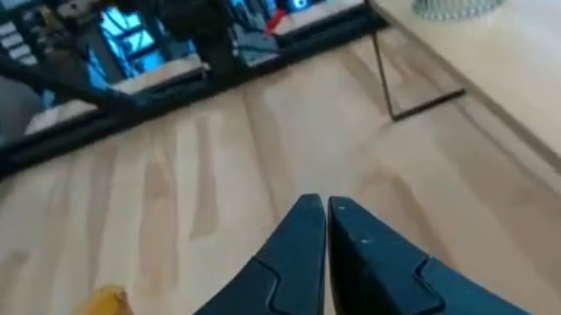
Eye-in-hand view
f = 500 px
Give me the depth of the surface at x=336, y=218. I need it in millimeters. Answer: Roughly 94mm.
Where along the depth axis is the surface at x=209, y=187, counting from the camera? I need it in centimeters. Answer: 54.1cm or so.
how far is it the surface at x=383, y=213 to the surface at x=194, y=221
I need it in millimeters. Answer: The distance is about 191mm.
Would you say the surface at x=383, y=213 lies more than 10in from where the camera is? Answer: Yep
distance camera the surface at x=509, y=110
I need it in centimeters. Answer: Maybe 25.4cm.
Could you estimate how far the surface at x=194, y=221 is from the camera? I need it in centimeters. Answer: It's about 50.4cm away.
